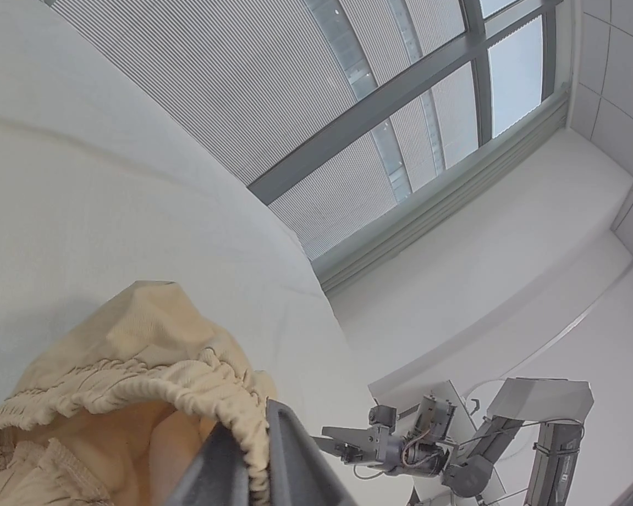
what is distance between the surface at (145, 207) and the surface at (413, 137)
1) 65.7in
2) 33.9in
1) 65.7in
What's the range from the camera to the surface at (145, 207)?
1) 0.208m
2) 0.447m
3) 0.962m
2) 0.447m
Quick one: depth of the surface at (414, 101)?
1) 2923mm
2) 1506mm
2) 1506mm
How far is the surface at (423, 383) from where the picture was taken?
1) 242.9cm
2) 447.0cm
1) 242.9cm
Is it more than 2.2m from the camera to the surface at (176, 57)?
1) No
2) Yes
1) No
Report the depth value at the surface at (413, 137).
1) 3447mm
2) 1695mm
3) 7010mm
2) 1695mm
